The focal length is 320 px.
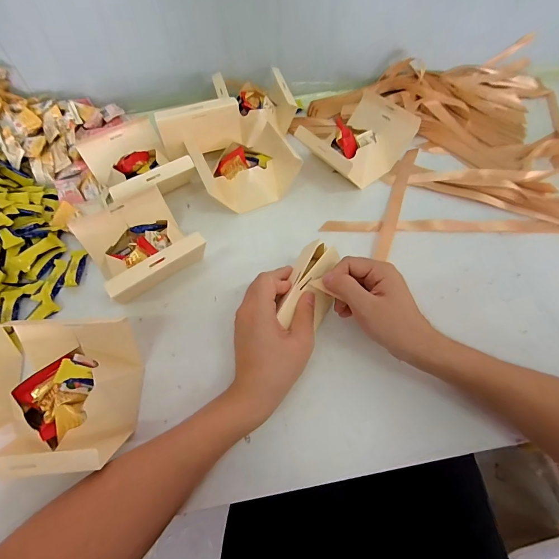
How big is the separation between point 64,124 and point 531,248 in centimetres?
78.4

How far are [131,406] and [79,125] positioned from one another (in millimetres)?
510

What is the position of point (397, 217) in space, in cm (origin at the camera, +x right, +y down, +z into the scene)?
(19.1, -9.9, 51.2)

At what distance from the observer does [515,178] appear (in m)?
0.54

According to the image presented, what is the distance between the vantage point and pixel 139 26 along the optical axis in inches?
21.46

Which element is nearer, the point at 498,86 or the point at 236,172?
the point at 236,172

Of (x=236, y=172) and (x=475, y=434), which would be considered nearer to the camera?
(x=475, y=434)

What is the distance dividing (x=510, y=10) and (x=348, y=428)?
106.2cm

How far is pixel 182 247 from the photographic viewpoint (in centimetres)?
39.6

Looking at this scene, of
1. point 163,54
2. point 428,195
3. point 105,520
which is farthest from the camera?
point 163,54

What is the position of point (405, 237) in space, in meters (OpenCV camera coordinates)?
(0.191, -0.063, 0.484)

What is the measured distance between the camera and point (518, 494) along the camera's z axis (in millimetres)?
890

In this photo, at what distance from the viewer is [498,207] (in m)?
0.52

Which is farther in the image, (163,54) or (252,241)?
(163,54)

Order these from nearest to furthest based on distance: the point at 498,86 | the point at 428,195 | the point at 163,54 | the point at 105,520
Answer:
the point at 105,520 → the point at 428,195 → the point at 163,54 → the point at 498,86

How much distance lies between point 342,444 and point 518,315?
0.30m

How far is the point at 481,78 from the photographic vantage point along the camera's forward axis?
2.186 ft

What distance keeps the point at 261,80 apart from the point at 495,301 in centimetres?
57.3

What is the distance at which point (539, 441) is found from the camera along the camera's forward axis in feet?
1.04

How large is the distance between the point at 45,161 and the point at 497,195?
75.3cm

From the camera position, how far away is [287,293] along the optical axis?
371 millimetres

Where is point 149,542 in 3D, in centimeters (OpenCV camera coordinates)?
(-11.2, 22.7, 27.3)

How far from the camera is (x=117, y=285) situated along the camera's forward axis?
0.36 meters
